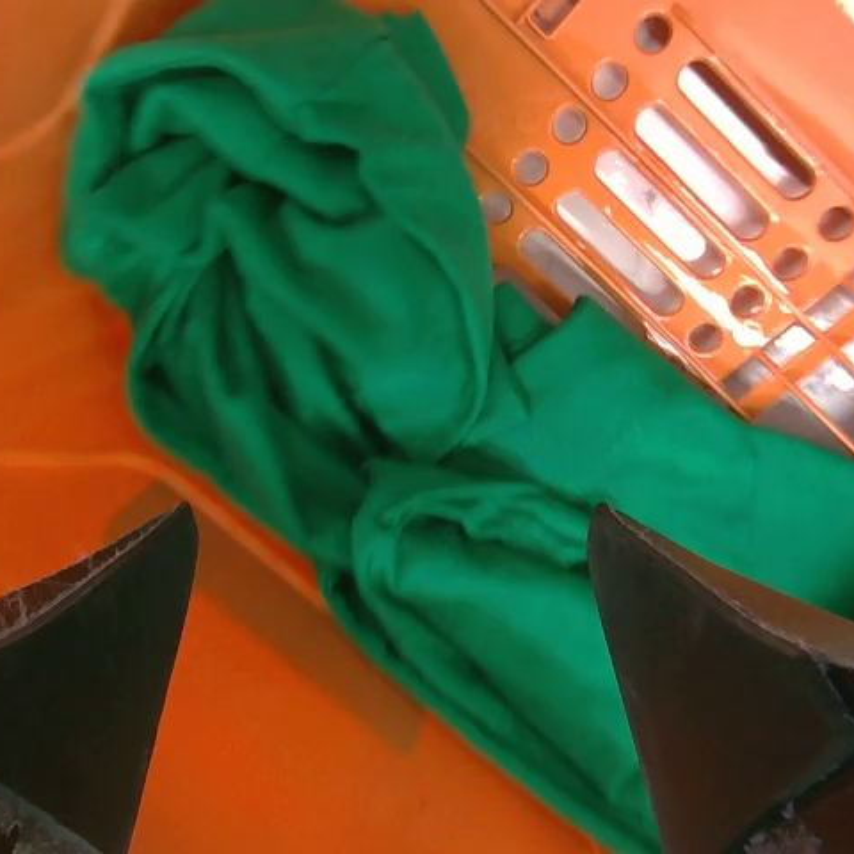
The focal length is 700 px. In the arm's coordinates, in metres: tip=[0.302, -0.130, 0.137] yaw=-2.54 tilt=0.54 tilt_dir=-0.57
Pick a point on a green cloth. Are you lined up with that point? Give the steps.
Green cloth: at (273, 203)
Going straight down, the gripper lands at: (440, 424)
Offset right in the picture ≈ -0.043 m
Offset up in the picture ≈ 0.062 m
Picture right, in the arm's axes = (cos(yaw), sin(yaw)) = (cos(-2.54), sin(-2.54)) = (-0.824, -0.566)
Picture up, in the arm's axes = (-sin(yaw), cos(yaw)) = (0.566, -0.824)
Move = offset right × picture right + offset up × picture up = -0.043 × (-0.824, -0.566) + 0.062 × (0.566, -0.824) = (0.071, -0.027) m
Goal = tip + move = (0.302, -0.130) + (0.071, -0.027) = (0.373, -0.157) m
Length of the move = √(0.071² + (-0.027)²) = 0.076 m
Lined up (within 0.02 m)? 0.076 ≥ 0.02, so no
